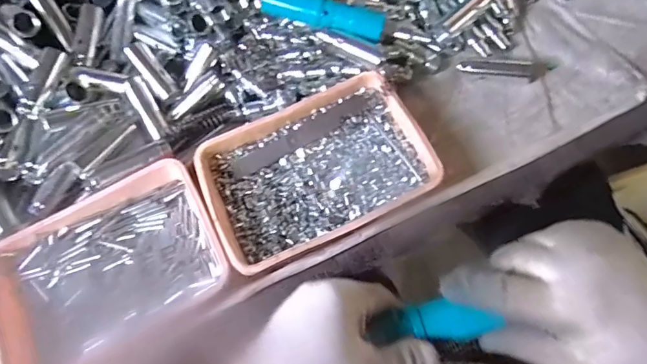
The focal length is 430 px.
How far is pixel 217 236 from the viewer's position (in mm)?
369

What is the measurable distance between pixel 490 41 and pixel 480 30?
1.6 centimetres

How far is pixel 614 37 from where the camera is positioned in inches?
18.50

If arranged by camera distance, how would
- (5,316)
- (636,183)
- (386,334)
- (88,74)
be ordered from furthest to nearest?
1. (636,183)
2. (88,74)
3. (5,316)
4. (386,334)

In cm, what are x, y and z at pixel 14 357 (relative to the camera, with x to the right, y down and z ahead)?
(-26.9, 15.2, 37.2)

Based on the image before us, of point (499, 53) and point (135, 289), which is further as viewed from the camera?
point (499, 53)

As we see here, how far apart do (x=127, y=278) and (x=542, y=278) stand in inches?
13.34

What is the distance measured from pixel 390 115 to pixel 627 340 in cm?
25.9

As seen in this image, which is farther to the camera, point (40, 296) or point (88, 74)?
point (88, 74)

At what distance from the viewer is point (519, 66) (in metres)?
0.444

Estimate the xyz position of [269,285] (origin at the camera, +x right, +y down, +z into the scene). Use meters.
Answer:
(-0.049, 0.091, 0.382)

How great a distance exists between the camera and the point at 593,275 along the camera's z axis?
9.48 inches

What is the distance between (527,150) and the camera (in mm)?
420

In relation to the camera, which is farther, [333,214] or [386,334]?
[333,214]

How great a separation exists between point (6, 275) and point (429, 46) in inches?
18.39

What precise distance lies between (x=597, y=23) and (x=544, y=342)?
386mm

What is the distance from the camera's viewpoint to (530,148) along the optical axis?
1.382 ft

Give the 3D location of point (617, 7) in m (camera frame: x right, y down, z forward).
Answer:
(0.328, -0.195, 0.485)

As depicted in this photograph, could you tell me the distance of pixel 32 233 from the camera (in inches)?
15.56

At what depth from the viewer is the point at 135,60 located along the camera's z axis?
0.442 m

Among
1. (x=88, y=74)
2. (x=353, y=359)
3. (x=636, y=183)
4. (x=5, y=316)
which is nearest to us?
(x=353, y=359)

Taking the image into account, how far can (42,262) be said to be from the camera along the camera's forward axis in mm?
395

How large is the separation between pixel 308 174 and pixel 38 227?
0.844 feet
